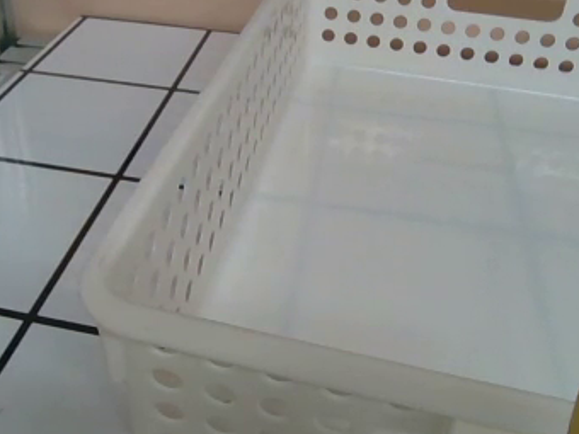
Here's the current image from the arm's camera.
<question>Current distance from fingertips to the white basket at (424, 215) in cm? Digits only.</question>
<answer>24.6</answer>
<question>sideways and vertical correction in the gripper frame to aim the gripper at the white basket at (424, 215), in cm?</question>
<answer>9.2 right, 9.1 down</answer>
